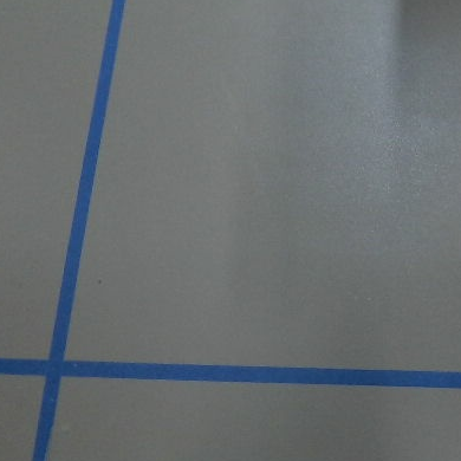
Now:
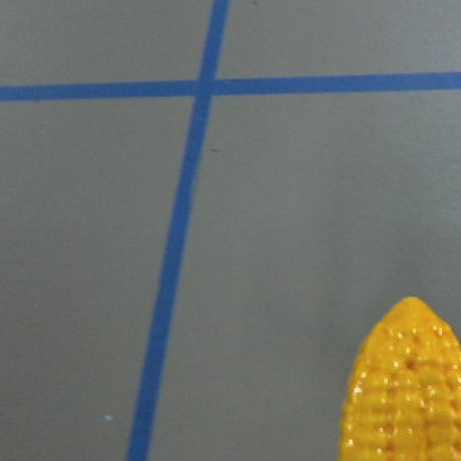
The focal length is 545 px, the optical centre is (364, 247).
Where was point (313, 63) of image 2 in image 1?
[149, 349]
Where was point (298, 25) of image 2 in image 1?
[136, 309]
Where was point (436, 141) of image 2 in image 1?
[245, 432]
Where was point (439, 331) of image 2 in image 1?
out of view
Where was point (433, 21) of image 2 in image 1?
[248, 315]
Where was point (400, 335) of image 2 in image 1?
out of view
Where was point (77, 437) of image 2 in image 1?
out of view
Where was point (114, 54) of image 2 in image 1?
out of view
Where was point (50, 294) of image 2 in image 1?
out of view
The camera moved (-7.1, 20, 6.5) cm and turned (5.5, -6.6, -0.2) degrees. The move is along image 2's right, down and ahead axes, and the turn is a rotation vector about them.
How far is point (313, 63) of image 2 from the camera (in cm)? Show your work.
In image 1: (149, 349)
Lens distortion: small
Corrected for the turn = (149, 349) rotated by (-5.5, 6.6, 0.2) degrees = (214, 399)
Parallax in y = 399 - 63 = 336 px
Pixels from centre = 399 - 247 = 152 px
Depth = (focal length · move down - pixels from centre · move ahead) / parallax = (545 · 20 - 152 · 6.5) / 336 = (10900 - 988) / 336 = 9912 / 336 = 29.5 cm
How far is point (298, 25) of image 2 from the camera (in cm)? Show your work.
In image 1: (136, 309)
Lens distortion: small
Corrected for the turn = (136, 309) rotated by (-5.5, 6.6, 0.2) degrees = (204, 359)
Parallax in y = 359 - 25 = 334 px
Pixels from centre = 359 - 247 = 112 px
Depth = (focal length · move down - pixels from centre · move ahead) / parallax = (545 · 20 - 112 · 6.5) / 334 = (10900 - 728) / 334 = 10172 / 334 = 30.5 cm
